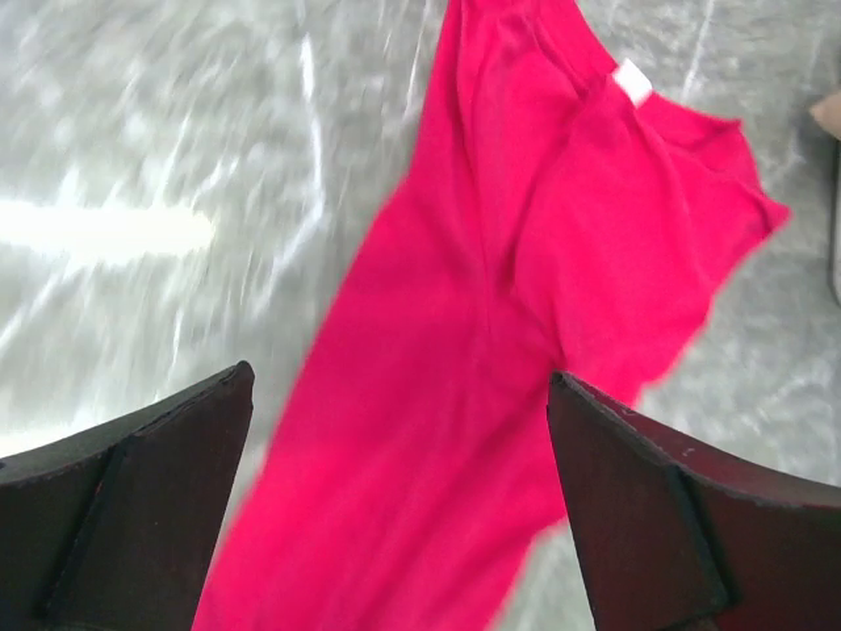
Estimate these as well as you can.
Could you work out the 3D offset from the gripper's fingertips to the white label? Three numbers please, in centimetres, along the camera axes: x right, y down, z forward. (14.0, -17.1, 17.5)
